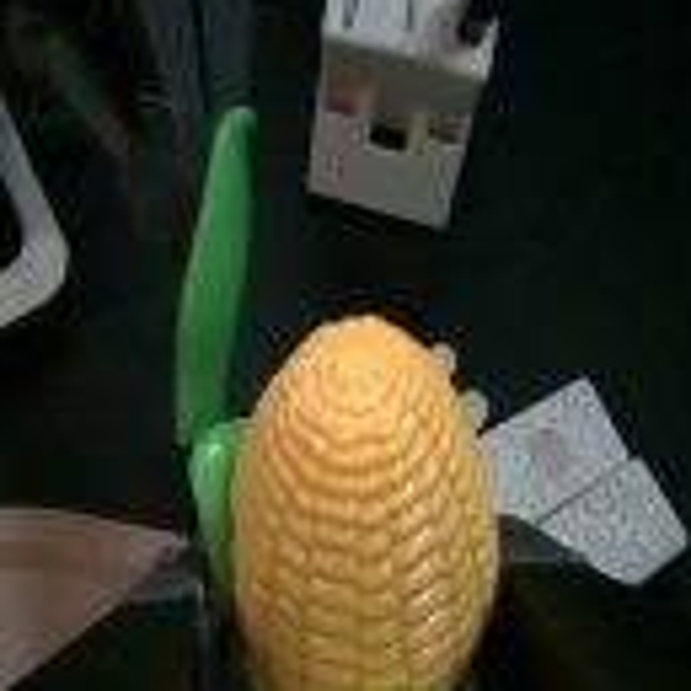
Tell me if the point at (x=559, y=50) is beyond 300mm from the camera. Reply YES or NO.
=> YES
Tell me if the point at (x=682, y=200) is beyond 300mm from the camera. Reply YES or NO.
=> YES
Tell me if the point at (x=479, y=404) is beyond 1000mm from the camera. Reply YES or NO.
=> NO
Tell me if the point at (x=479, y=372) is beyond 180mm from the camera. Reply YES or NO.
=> YES
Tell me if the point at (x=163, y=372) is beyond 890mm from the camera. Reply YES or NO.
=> NO
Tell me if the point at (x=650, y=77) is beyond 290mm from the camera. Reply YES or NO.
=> YES
